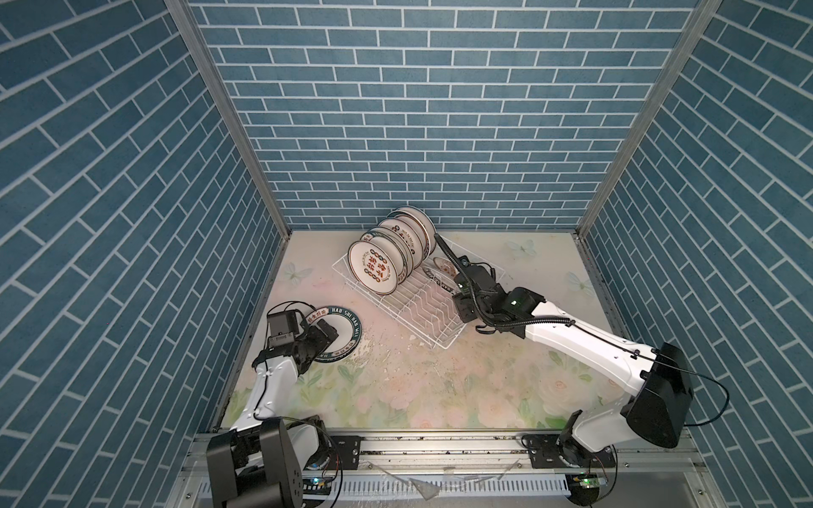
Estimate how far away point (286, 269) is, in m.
1.116
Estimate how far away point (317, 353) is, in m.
0.785
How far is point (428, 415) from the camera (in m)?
0.811
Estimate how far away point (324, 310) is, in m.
0.972
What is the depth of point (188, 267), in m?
0.749
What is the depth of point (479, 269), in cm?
60.3
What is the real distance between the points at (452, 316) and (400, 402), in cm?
29.3
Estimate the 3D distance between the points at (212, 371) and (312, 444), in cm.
41.3
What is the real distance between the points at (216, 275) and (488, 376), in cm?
79.9
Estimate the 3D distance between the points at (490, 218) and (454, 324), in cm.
48.4
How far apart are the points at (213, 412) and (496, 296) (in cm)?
82.9
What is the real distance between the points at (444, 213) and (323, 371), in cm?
69.8
